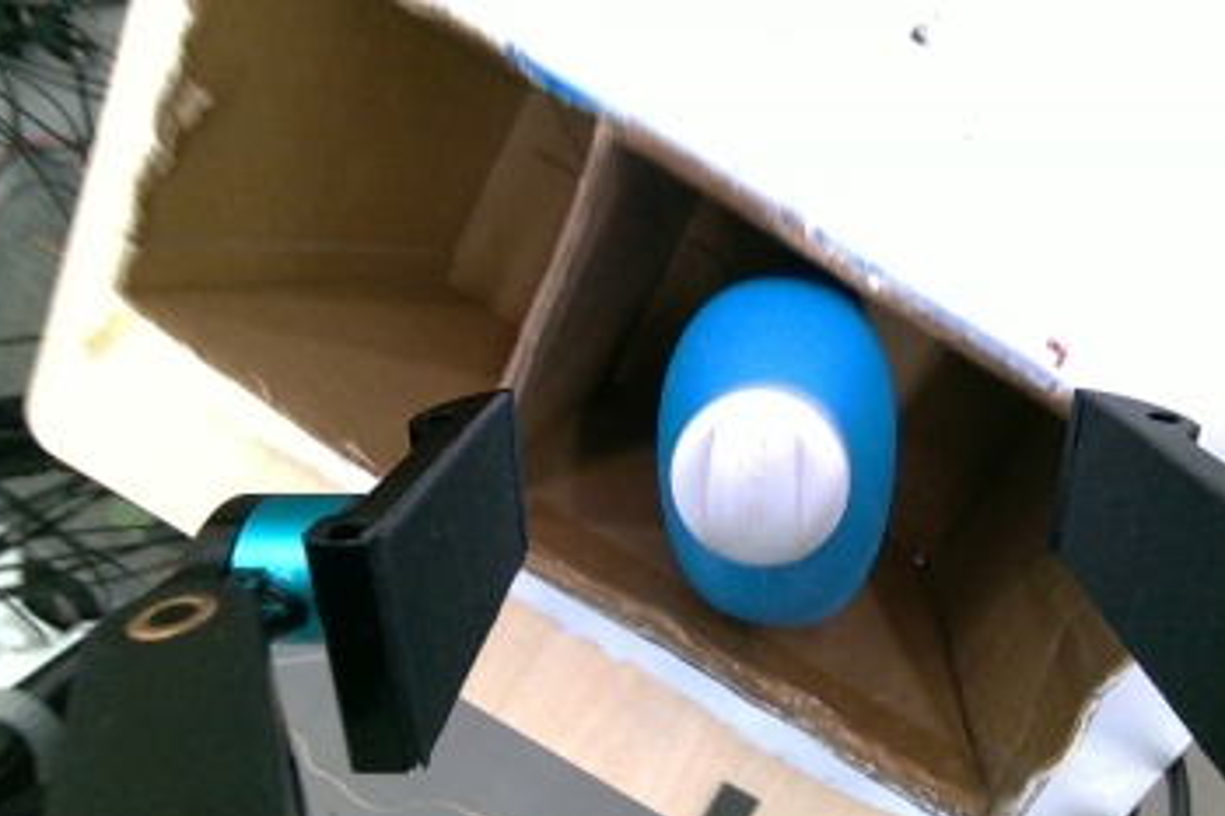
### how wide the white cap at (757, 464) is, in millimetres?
~32 millimeters

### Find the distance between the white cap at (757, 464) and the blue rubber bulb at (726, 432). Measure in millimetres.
~8 millimeters

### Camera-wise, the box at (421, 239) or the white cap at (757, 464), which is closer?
The white cap

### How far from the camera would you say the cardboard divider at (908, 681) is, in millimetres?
~220 millimeters

